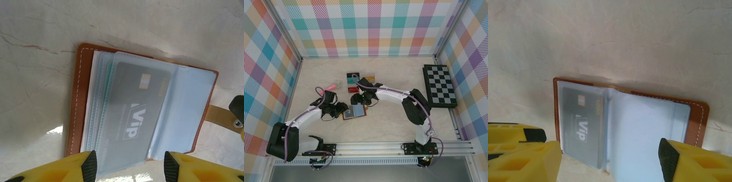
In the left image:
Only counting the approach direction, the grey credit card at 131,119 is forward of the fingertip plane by 0.037 meters.
